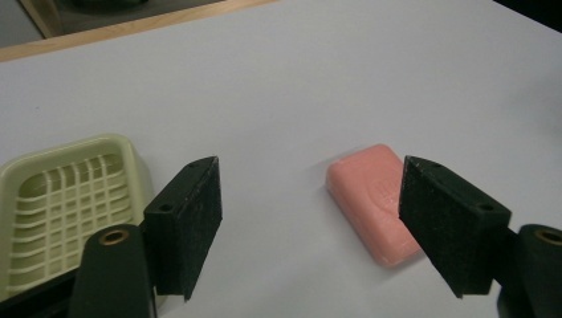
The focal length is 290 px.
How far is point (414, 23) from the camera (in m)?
0.381
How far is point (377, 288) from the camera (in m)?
0.180
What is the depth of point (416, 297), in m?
0.178
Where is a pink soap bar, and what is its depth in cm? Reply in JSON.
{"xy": [363, 179], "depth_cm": 19.6}
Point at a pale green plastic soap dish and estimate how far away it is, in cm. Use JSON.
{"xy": [77, 188], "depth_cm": 19.6}
